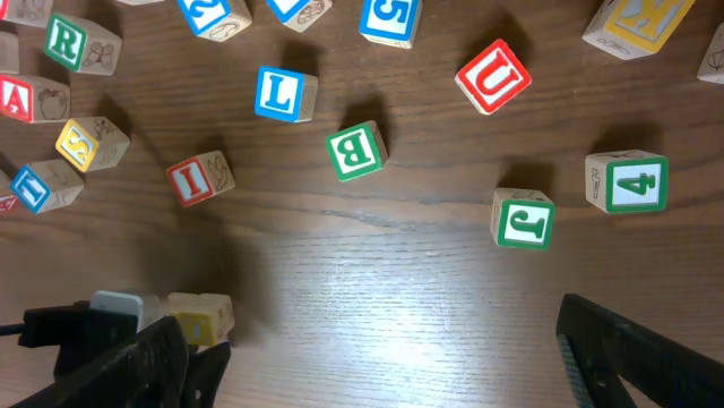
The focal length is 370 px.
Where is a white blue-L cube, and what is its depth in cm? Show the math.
Position in the image: (285, 102)
Edges: (280, 120), (290, 71)
Apparent size = sqrt((290 - 280)^2 + (120 - 71)^2) = 50 px
Actual size ≈ 3.0 cm
Distance from the camera = focal length * actual size / apparent size = 370 * 3.0 / 50 = 22.2 cm
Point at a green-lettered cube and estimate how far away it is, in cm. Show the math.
Position in the image: (627, 175)
Edges: (626, 151), (626, 212)
Apparent size = 212 - 151 = 61 px
Actual size ≈ 3.5 cm
Distance from the camera = focal length * actual size / apparent size = 370 * 3.5 / 61 = 21.2 cm
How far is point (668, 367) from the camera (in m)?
0.061
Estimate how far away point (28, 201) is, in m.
0.292
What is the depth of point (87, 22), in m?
0.263
